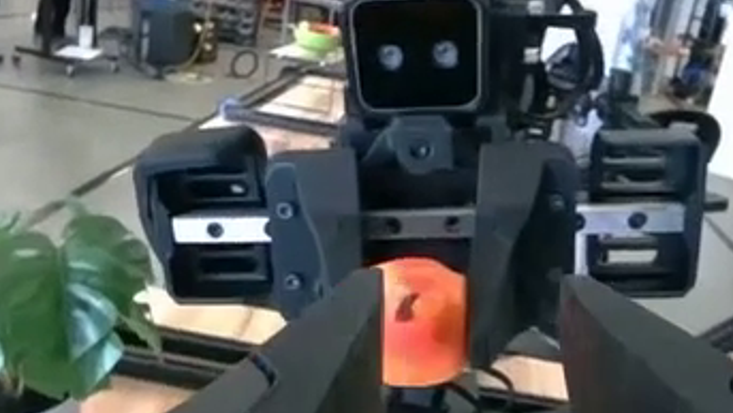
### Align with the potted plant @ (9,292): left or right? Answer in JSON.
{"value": "left"}

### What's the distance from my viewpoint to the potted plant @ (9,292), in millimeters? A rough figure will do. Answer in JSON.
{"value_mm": 429}

